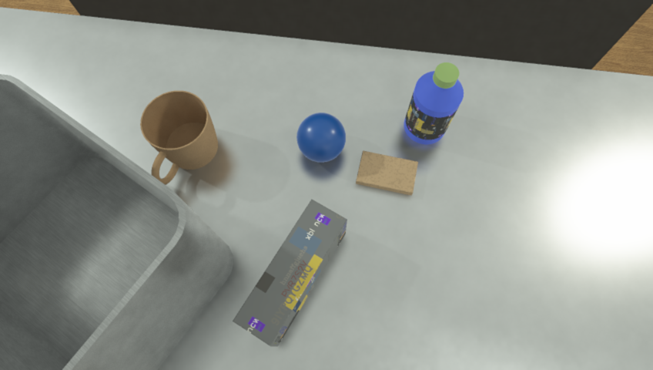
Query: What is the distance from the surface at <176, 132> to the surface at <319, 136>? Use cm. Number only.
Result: 23.1
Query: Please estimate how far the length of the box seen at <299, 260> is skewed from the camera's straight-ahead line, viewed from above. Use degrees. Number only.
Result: 33
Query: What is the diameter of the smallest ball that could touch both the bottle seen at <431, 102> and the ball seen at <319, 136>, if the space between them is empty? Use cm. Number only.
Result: 9.6
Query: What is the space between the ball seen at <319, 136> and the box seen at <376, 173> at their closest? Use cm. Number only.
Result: 3.1
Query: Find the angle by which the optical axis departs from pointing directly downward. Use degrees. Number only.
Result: 21
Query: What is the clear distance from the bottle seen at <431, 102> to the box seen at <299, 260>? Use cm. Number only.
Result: 18.0
